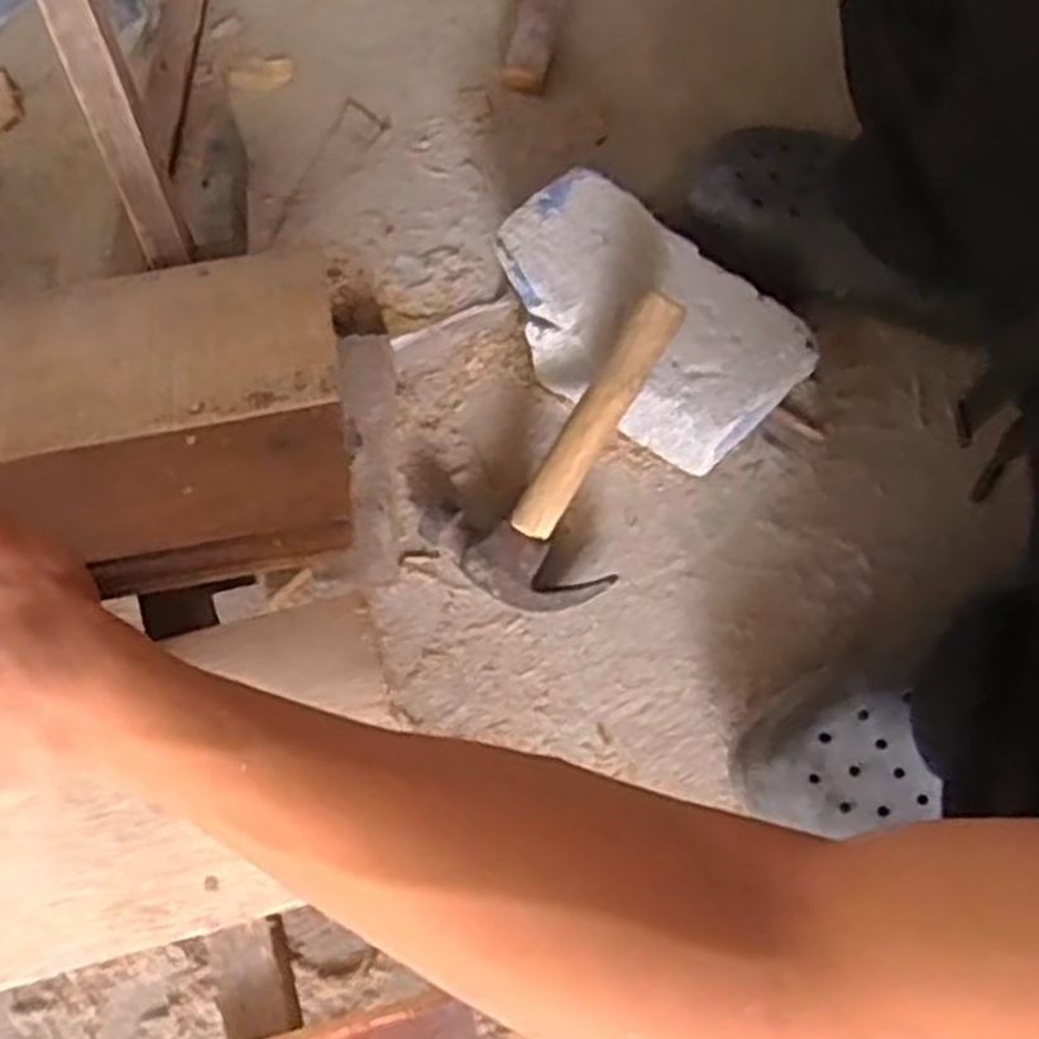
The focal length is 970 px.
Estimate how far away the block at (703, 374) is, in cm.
66.5
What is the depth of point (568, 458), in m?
0.606
